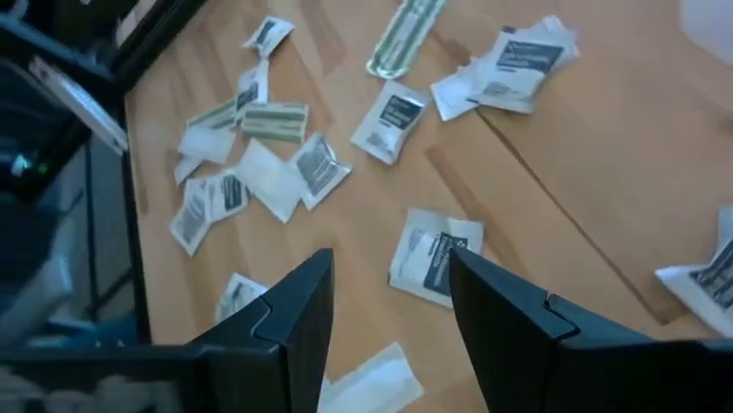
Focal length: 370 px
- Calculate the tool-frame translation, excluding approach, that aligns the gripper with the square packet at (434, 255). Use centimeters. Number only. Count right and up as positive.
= 3.4, -5.7
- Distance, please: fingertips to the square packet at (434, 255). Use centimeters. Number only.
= 13.2
